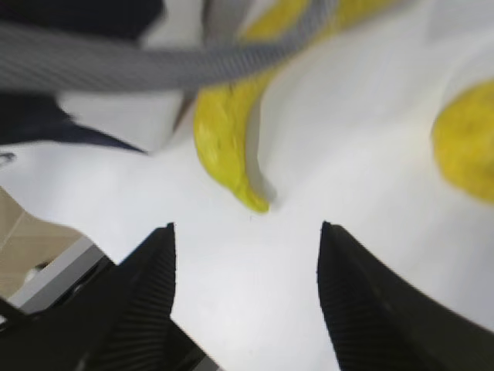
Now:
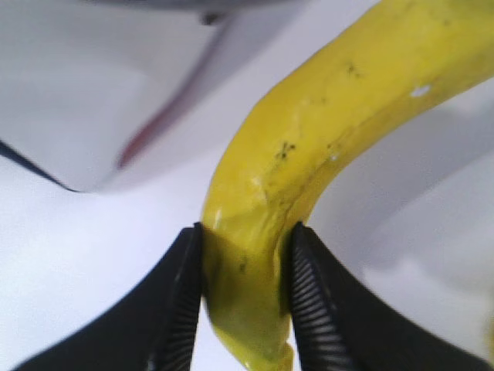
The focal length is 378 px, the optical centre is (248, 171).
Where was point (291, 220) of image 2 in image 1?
moved
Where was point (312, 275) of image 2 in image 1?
on the gripper
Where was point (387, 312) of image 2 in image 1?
on the gripper
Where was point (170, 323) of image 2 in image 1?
on the gripper
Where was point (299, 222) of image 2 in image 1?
on the gripper
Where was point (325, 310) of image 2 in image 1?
on the gripper
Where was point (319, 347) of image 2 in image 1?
on the gripper
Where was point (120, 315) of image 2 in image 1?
on the gripper
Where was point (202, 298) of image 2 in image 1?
on the gripper
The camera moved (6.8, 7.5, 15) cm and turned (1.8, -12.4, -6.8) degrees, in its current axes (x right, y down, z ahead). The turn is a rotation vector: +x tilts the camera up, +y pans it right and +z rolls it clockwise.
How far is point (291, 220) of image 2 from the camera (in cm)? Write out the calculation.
In image 1: it moved, so can't triangulate
Estimated depth ≈ 11.0 cm
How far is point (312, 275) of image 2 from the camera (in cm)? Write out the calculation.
In image 1: it moves with the camera, so can't triangulate
Estimated depth ≈ 8.8 cm
